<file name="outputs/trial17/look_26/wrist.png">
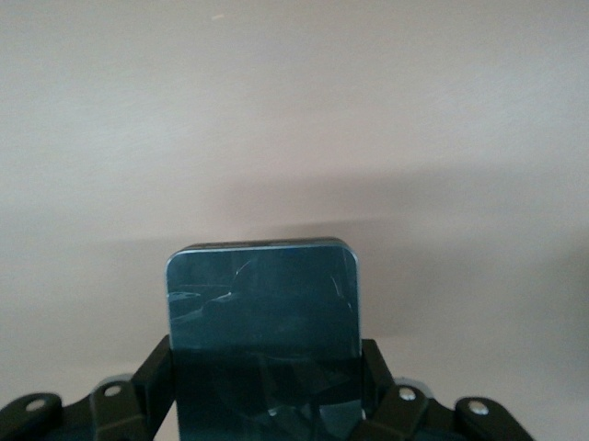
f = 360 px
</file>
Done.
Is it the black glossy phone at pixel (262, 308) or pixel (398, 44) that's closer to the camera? the black glossy phone at pixel (262, 308)
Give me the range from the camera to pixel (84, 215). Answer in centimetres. 23.6 cm
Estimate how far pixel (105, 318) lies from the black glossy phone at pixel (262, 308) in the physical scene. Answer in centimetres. 17.2 cm
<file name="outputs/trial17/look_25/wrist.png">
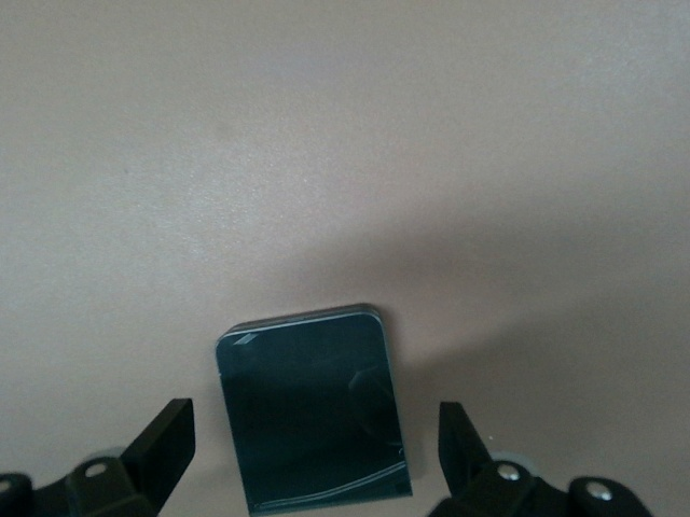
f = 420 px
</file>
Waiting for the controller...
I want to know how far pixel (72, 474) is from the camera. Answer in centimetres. 10.3 cm
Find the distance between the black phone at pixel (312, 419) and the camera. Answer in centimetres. 17.5 cm
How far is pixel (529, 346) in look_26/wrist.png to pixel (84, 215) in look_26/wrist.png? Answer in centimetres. 33.8 cm
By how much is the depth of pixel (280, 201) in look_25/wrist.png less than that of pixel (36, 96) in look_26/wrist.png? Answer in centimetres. 3.9 cm
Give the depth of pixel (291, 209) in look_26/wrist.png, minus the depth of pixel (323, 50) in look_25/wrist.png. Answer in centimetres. 6.5 cm
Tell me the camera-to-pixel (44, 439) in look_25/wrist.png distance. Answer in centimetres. 19.6 cm
